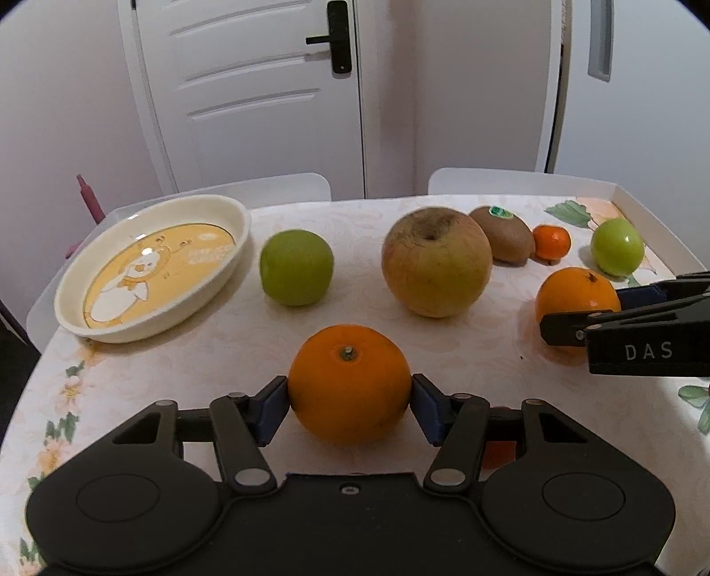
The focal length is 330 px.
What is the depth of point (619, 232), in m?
0.219
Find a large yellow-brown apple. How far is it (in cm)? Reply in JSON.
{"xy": [436, 261], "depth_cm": 18.2}
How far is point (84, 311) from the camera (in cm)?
23.3
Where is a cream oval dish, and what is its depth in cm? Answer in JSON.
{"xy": [67, 305], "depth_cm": 21.4}
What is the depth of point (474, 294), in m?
0.194
